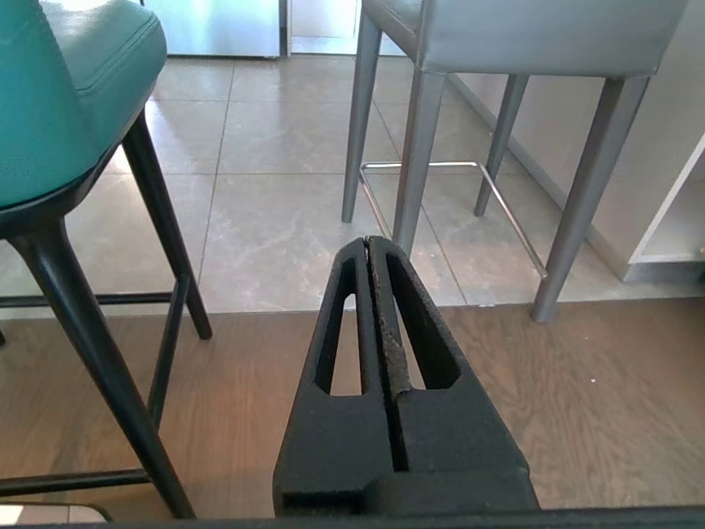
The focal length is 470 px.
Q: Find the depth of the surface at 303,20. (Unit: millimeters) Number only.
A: 2328
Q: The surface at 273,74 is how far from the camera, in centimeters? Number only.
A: 218.4
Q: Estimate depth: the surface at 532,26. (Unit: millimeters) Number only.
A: 656
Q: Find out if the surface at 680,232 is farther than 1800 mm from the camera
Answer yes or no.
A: No
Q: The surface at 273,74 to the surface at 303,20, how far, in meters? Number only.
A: 0.375
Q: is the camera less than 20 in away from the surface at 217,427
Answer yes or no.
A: No
